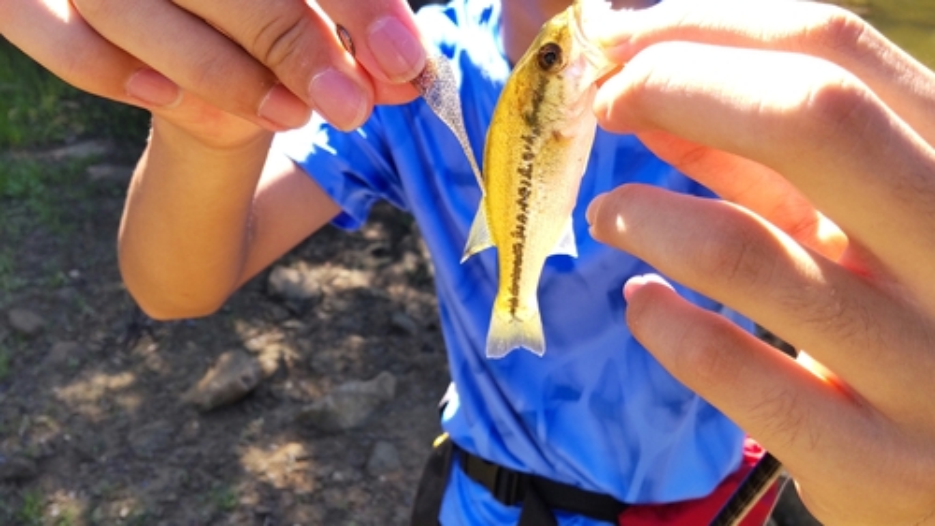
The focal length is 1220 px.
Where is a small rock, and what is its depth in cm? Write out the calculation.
Pixel: (350, 403)
Opposite edges: (305, 422), (395, 382)
Span in pixels = √((395 - 305)² + (422 - 382)²) = 98 px
Physical span ≈ 18.0 cm
Depth = focal length × physical span / span in pixels = 1220 × 18.0 / 98 = 224.1 cm
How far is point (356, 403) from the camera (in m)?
2.254
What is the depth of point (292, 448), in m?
2.189
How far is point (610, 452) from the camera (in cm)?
123.8
